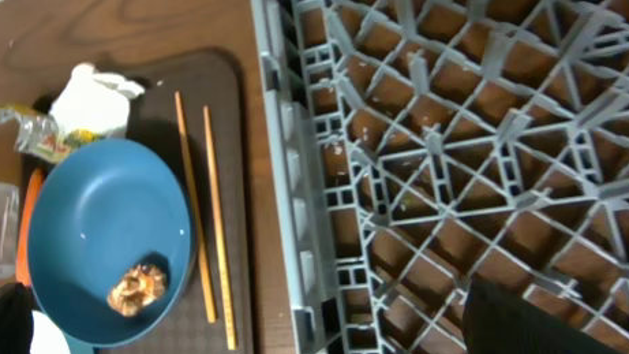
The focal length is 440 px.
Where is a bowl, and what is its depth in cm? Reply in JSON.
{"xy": [111, 220], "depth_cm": 49.3}
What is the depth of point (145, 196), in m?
0.478
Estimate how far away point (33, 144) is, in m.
0.532
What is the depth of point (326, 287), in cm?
34.7
